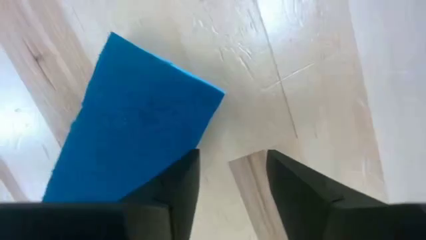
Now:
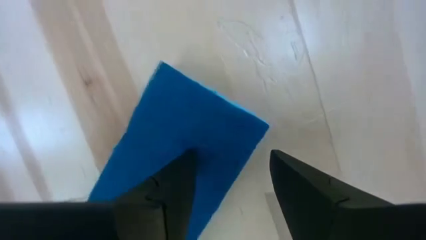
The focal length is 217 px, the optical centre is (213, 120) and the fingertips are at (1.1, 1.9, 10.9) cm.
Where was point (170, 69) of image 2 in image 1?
[122, 41]
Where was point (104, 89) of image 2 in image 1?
[56, 63]
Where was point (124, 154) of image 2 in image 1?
[83, 131]
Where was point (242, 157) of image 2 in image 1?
[201, 125]
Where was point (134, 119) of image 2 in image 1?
[90, 93]
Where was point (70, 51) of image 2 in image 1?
[11, 22]
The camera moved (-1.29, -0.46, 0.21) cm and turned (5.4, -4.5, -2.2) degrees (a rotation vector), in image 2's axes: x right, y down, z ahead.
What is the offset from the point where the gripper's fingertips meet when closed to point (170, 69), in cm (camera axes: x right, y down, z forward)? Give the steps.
In image 1: (122, 41)
Lens distortion: small
Corrected for the turn = (122, 41) rotated by (-5.4, 4.5, 2.2) degrees = (146, 62)
Shift in x = 146 − 170 = -24 px
Pixels from centre = 146 − 213 = -67 px
Depth = (focal length × move right − pixels from centre × move ahead) ÷ shift = (217 × (-1.29) − (-67) × 0.21) ÷ (-24) = (-279.93 − (-14.07)) ÷ (-24) = -265.86 ÷ (-24) = 11.1 cm
Right of the camera = (x − centre x) × depth ÷ focal length = (170 − 213) × 11.1 ÷ 217 = -2.2 cm
Down from the camera = (y − centre y) × depth ÷ focal length = (69 − 120) × 11.1 ÷ 217 = -2.6 cm
Offset = (right, down, depth) − fingertips = (-2.2, -2.6, 11.1) − (1.1, 1.9, 10.9) = (-3.3, -4.5, 0.2) cm
If I closed now, would that point be between the fingertips? no
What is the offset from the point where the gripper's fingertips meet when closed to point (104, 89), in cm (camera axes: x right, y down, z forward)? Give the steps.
In image 1: (56, 63)
Lens distortion: small
Corrected for the turn = (56, 63) rotated by (-5.4, 4.5, 2.2) degrees = (85, 81)
Shift in x = 85 − 104 = -19 px
Pixels from centre = 85 − 213 = -128 px
Depth = (focal length × move right − pixels from centre × move ahead) ÷ shift = (217 × (-1.29) − (-128) × 0.21) ÷ (-19) = (-279.93 − (-26.88)) ÷ (-19) = -253.05 ÷ (-19) = 13.3 cm
Right of the camera = (x − centre x) × depth ÷ focal length = (104 − 213) × 13.3 ÷ 217 = -6.7 cm
Down from the camera = (y − centre y) × depth ÷ focal length = (89 − 120) × 13.3 ÷ 217 = -1.9 cm
Offset = (right, down, depth) − fingertips = (-6.7, -1.9, 13.3) − (1.1, 1.9, 10.9) = (-7.8, -3.8, 2.4) cm
If I closed now, would that point be between the fingertips? no
